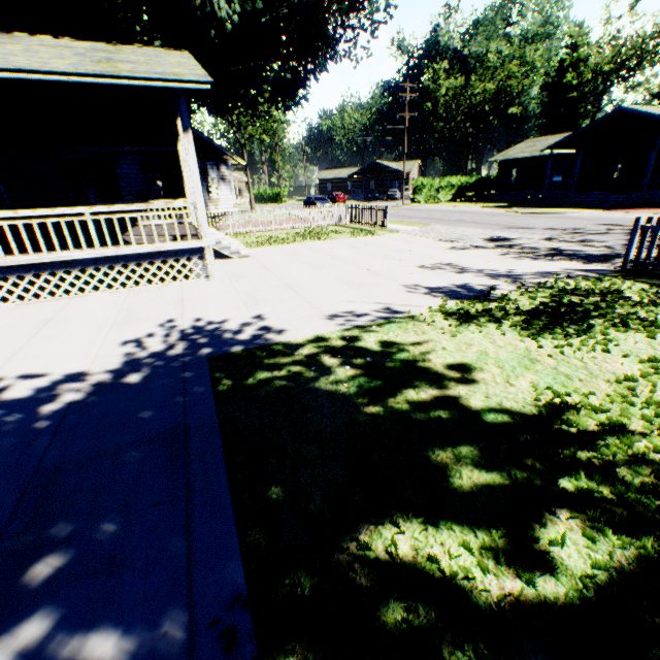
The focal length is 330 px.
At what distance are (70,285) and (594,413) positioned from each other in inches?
474

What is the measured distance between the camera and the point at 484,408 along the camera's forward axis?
348 cm

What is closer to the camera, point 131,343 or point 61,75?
point 131,343

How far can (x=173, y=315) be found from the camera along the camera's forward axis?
21.9 feet

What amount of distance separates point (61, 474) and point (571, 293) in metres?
8.60

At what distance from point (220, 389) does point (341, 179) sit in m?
74.1

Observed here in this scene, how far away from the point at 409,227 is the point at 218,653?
1861cm

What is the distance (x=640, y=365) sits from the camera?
4133 mm

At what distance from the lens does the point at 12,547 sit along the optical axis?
2.30 m

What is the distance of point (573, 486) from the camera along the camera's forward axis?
99.5 inches

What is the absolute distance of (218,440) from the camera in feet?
10.5

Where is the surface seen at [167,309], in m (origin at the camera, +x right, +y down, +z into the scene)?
(-3.45, -0.43, 7.01)

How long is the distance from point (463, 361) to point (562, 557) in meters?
2.57

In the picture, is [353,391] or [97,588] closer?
[97,588]

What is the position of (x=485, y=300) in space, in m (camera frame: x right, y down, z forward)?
(3.11, -0.59, 6.62)

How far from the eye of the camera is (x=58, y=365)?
15.9 feet

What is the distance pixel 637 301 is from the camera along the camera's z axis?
6195 millimetres

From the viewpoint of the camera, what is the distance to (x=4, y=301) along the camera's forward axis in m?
8.18

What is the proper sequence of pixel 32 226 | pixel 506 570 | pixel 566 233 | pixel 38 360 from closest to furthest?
pixel 506 570, pixel 38 360, pixel 32 226, pixel 566 233

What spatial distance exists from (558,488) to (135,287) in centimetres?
941

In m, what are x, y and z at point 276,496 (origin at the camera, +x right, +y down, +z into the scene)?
(-0.42, 1.31, 2.59)

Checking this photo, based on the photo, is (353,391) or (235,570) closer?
(235,570)

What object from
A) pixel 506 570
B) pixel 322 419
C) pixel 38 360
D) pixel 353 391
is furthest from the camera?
pixel 38 360
